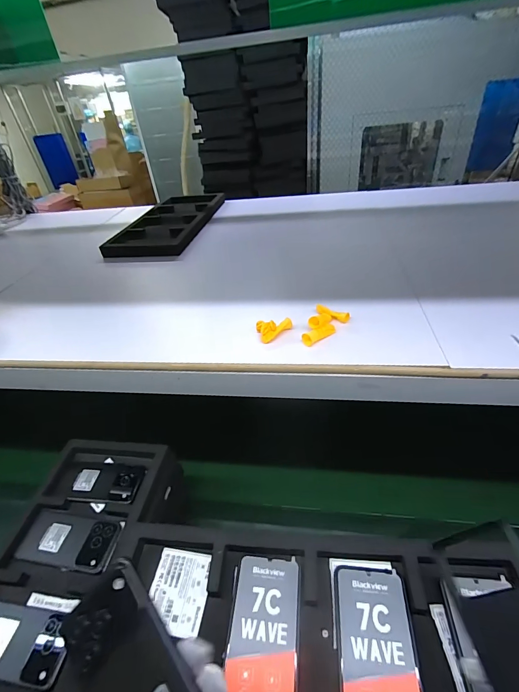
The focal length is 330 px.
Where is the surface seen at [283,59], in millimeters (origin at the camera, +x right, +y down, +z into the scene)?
(122, -1483, 1708)

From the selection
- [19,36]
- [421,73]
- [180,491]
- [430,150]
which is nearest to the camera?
[180,491]

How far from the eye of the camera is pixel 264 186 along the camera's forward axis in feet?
7.026

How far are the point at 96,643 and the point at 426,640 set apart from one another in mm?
320

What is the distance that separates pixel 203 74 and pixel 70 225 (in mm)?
1205

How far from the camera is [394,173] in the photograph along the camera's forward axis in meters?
2.060

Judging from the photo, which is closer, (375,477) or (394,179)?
(375,477)

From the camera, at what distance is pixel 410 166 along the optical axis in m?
2.038

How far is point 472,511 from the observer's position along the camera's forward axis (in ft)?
2.264

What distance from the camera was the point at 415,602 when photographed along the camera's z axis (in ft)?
1.174

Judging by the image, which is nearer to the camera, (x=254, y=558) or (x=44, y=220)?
(x=254, y=558)

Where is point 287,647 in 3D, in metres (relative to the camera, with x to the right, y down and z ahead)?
(0.030, 0.319, 0.349)

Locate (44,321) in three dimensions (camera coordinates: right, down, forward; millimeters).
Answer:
(-526, -59, 808)

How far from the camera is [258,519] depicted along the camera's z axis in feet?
2.362

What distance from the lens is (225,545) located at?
42.4 centimetres

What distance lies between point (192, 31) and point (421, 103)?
50.23 inches

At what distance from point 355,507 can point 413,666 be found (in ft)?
1.668

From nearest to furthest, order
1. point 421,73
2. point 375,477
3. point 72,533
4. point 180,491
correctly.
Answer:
point 72,533 → point 180,491 → point 375,477 → point 421,73

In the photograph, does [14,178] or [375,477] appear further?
[14,178]

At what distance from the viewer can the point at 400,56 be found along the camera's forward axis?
1644 millimetres

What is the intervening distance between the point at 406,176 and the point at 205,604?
2373 mm

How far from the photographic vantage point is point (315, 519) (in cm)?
70.3

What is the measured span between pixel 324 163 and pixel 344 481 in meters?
1.744
